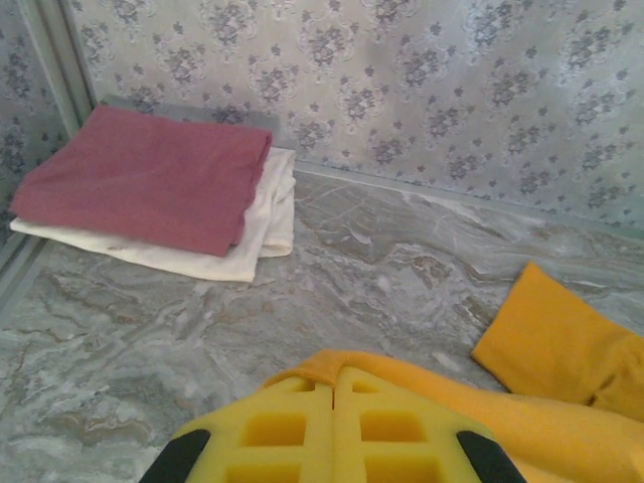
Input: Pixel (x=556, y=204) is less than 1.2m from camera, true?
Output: Yes.
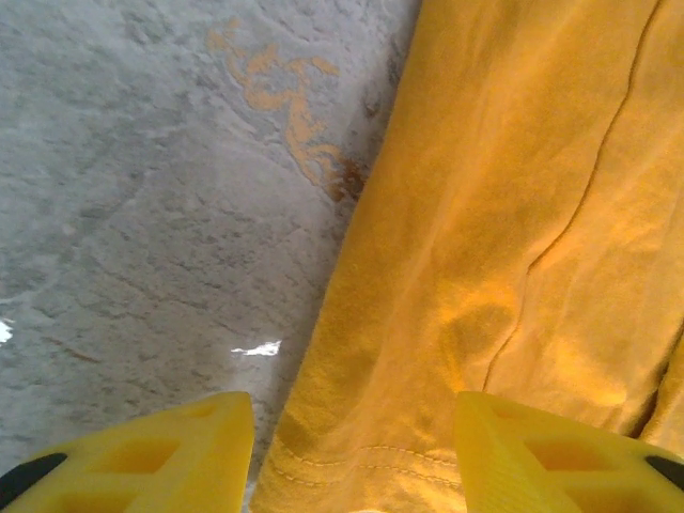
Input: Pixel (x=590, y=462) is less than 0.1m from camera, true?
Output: Yes.
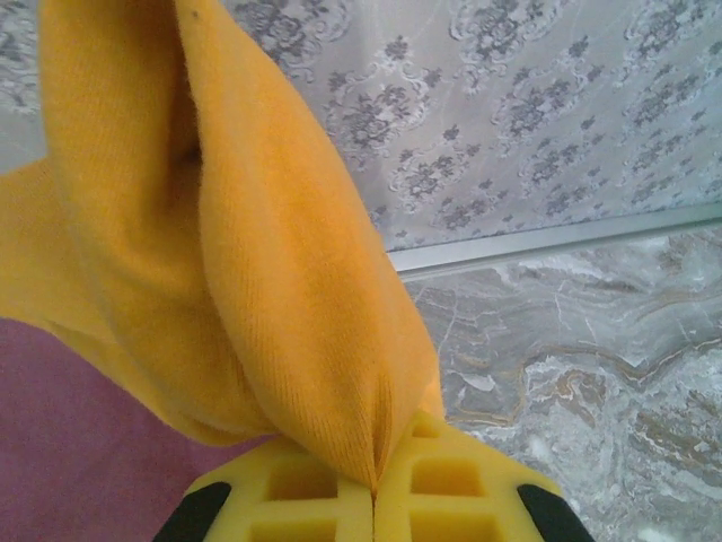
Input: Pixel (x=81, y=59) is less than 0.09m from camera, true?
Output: Yes.
